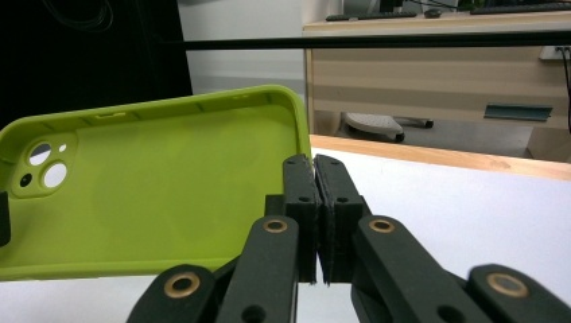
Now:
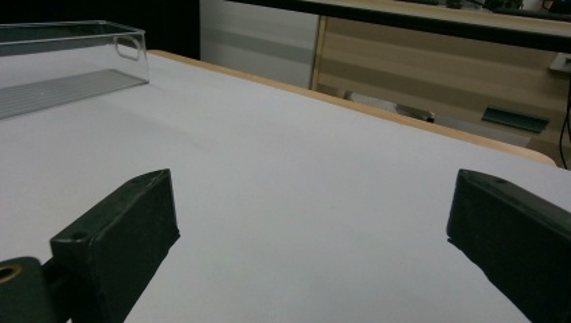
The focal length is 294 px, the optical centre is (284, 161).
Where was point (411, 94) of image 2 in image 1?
[409, 105]
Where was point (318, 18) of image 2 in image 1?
[303, 49]
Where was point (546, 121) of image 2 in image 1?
[549, 109]
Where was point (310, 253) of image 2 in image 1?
out of view
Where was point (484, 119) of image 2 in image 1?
[486, 116]
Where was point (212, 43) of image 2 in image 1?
[203, 89]
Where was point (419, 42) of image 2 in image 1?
[406, 55]
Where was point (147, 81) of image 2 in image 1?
hidden
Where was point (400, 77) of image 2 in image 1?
[395, 91]
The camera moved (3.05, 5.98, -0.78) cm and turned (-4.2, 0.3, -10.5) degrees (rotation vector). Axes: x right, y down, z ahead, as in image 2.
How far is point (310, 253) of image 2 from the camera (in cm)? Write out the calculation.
Same point in image 1: out of view, so can't triangulate
Estimated depth ≈ 19.4 cm
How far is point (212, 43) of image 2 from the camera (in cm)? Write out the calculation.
Same point in image 1: (203, 89)
Lens distortion: small
Without the rotation = (203, 89) rotated by (4.2, -0.3, 10.5) degrees = (216, 52)
Parallax in y = 52 - 43 = 9 px, too small to triangulate
Estimated depth ≈ 173.4 cm
